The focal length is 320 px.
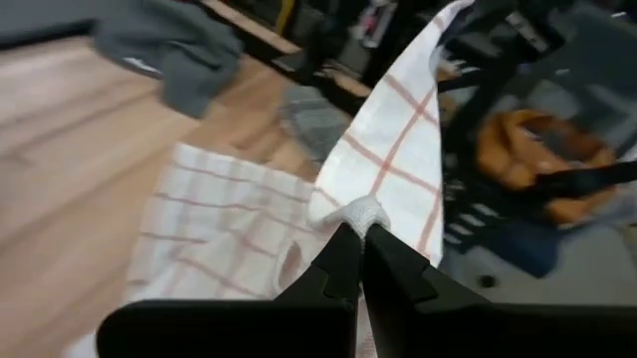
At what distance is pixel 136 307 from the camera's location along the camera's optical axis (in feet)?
0.115

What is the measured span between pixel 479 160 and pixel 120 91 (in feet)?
2.447

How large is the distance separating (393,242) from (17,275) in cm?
41.6

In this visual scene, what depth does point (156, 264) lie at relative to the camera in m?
0.384

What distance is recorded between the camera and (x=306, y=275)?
0.220 ft

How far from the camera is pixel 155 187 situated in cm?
45.6

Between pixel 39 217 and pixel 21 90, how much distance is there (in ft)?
0.788

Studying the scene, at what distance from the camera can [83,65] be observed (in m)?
0.564

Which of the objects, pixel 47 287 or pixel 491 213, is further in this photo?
pixel 491 213

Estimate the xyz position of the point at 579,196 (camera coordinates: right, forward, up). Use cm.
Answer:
(55.2, 68.0, -3.0)

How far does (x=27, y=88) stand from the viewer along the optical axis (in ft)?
1.594

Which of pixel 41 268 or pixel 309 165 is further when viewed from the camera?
pixel 309 165

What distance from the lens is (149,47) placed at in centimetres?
62.9

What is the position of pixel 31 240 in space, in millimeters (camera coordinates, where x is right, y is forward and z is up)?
(-321, 352, -64)

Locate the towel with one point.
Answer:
(399, 139)

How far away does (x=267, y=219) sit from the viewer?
1.604ft
